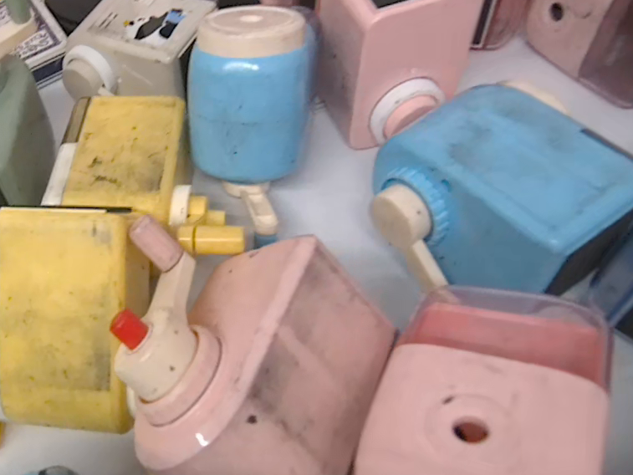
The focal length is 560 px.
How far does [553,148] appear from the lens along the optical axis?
24.8 cm

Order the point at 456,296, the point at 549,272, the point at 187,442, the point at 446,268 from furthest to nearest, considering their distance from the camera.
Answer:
the point at 446,268, the point at 549,272, the point at 456,296, the point at 187,442

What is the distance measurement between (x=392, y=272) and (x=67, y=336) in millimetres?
152

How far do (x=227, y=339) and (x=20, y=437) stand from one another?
0.120 m

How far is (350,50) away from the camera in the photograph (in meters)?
0.284

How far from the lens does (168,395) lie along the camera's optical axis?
161mm

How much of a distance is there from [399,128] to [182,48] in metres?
0.120

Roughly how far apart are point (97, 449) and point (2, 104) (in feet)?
0.523

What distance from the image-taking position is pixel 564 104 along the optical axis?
35.0 cm

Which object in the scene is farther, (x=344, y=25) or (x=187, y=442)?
(x=344, y=25)

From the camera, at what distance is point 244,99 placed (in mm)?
251

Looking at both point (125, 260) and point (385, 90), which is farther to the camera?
point (385, 90)

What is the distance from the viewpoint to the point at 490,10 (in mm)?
353

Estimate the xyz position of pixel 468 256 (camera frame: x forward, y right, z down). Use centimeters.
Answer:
(25.7, 5.7, 0.8)

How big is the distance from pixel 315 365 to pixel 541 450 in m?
0.060

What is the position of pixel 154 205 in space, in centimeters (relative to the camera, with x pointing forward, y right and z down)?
(23.9, -7.2, -1.4)

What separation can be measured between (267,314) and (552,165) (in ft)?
0.417

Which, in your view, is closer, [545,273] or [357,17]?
[545,273]

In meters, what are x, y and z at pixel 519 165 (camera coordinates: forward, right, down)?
(0.242, 0.070, -0.024)

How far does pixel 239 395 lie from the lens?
0.159m

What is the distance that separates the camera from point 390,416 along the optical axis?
16.7 centimetres

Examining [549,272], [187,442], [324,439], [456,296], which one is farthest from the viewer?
[549,272]

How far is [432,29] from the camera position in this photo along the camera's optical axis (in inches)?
11.06
